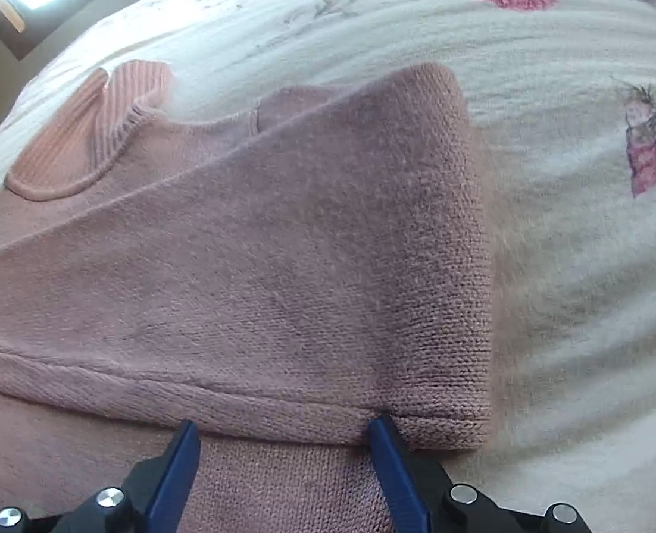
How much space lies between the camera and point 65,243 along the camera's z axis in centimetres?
19.2

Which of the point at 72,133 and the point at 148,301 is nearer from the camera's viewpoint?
the point at 148,301

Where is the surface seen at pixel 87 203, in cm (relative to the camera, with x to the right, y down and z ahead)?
(-16.3, -5.1, 21.2)

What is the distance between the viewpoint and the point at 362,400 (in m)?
0.10

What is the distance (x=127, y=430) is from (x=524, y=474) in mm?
147

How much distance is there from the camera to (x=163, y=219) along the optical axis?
0.573 feet

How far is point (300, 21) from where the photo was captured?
0.887 ft

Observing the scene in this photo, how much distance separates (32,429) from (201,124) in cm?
21.0

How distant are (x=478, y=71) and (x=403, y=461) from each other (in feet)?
0.62

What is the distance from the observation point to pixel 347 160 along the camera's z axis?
5.41 inches

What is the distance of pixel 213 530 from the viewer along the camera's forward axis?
0.301 feet

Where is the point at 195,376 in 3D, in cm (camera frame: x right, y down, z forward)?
(-4.9, 4.0, 12.4)

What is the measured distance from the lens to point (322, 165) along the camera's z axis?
0.466 feet

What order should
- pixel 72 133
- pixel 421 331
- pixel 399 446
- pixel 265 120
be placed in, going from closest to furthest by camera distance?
1. pixel 399 446
2. pixel 421 331
3. pixel 265 120
4. pixel 72 133

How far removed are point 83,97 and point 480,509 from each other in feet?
1.31

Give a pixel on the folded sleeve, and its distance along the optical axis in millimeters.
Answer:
(261, 282), 137 millimeters

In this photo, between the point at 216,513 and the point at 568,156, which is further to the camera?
the point at 568,156

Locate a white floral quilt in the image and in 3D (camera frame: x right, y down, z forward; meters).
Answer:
(583, 295), at (0.087, 0.005, 0.101)

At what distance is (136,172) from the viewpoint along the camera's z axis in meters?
0.21
